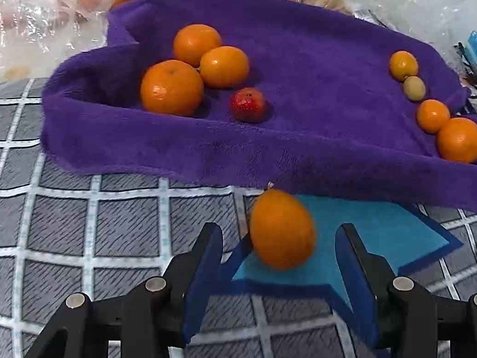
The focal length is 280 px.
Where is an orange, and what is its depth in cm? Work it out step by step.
Location: (281, 228)
Edge pixels: (253, 204), (308, 259)
Apparent size = √((308 − 253)² + (259 − 204)²) = 78 px
Physical size ≈ 3.6 cm
Distance = focal length × physical size / apparent size = 280 × 3.6 / 78 = 12.9 cm
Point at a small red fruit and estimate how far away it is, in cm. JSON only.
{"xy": [248, 105], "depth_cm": 17.6}
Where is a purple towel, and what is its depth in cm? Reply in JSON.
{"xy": [307, 96], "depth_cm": 21.8}
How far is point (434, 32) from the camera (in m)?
0.378
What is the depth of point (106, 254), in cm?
11.6
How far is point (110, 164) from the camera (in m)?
0.138
